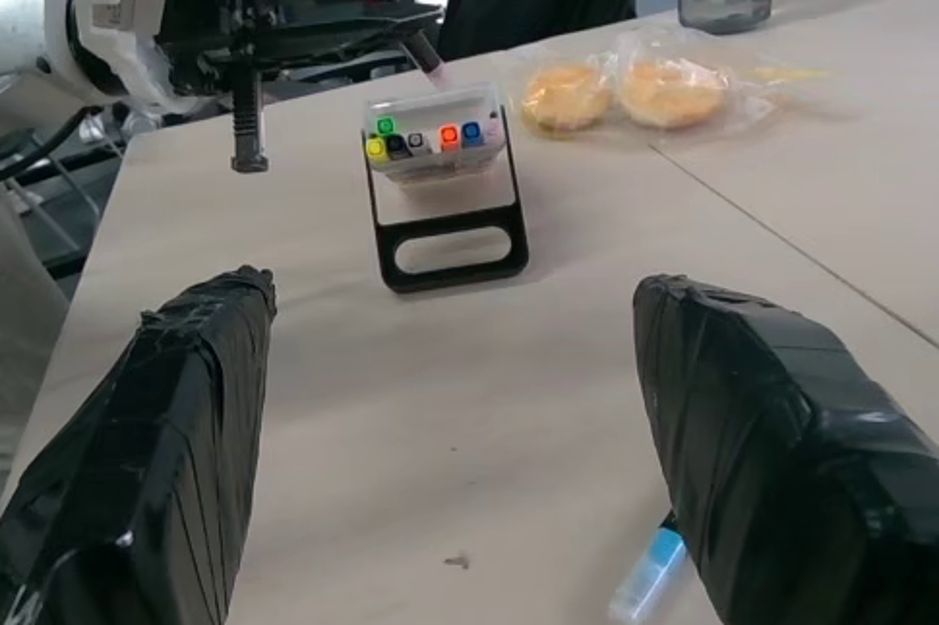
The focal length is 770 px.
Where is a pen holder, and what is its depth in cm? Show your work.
Position in the image: (436, 149)
Opposite edges: (429, 96), (458, 285)
Apparent size = sqrt((458 - 429)^2 + (285 - 96)^2) = 191 px
Actual size ≈ 9.9 cm
Depth = focal length * actual size / apparent size = 770 * 9.9 / 191 = 39.9 cm
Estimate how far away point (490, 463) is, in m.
0.292
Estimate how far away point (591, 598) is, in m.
0.234
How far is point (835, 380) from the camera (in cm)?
6.7
